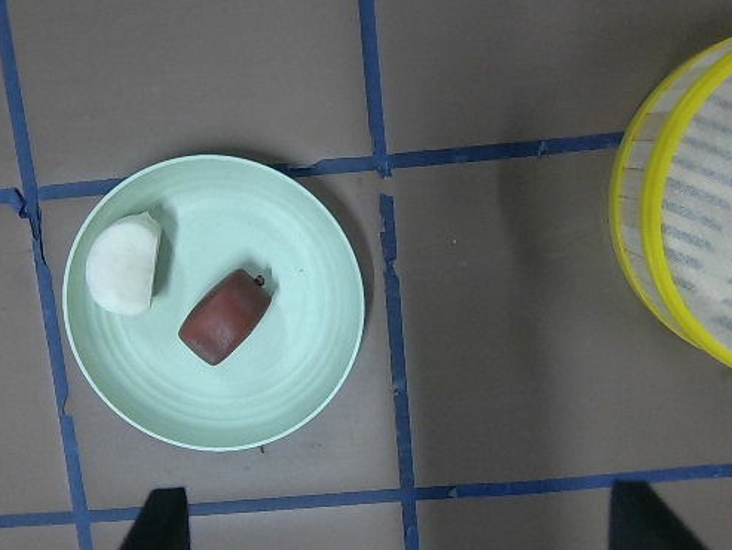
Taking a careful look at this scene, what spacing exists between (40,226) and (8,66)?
0.11 m

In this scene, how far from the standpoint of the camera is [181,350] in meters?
0.49

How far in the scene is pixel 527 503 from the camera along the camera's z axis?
52.7cm

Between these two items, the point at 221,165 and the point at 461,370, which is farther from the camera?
the point at 461,370

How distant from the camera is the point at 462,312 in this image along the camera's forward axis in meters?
0.49

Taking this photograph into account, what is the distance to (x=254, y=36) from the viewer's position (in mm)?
450

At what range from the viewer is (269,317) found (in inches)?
19.24

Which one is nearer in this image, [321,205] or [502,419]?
[321,205]

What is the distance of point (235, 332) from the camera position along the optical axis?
456 millimetres

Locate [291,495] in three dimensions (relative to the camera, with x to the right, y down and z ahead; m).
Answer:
(-0.056, 0.167, 0.530)

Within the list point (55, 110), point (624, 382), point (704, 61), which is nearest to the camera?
point (704, 61)

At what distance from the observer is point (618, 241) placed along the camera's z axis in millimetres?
463

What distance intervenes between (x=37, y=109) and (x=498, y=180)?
315mm

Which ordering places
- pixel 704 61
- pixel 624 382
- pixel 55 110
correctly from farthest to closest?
pixel 624 382 > pixel 55 110 > pixel 704 61

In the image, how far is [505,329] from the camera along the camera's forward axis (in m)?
0.49

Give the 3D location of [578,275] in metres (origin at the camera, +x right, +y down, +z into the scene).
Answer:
(0.147, 0.000, 0.485)

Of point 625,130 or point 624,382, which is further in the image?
point 624,382

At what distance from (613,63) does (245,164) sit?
248 mm

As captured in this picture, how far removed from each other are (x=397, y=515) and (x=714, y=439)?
0.24 metres

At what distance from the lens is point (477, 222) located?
0.48m

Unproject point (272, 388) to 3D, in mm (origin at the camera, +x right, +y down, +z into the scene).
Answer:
(-67, 82, 501)

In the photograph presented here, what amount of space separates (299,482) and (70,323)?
0.20m

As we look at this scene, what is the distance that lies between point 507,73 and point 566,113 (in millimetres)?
47
